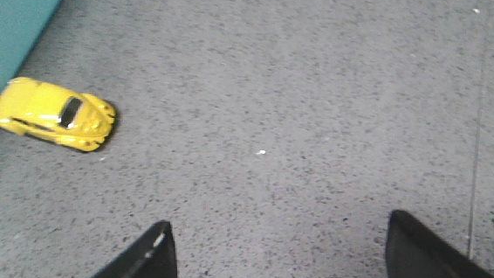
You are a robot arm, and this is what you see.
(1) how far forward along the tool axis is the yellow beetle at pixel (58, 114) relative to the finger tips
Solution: 216 millimetres
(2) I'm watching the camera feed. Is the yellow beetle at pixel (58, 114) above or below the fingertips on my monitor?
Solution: Above
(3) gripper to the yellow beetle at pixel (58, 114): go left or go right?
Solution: Left
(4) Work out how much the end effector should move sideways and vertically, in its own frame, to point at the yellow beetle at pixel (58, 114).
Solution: Left 171 millimetres / down 34 millimetres
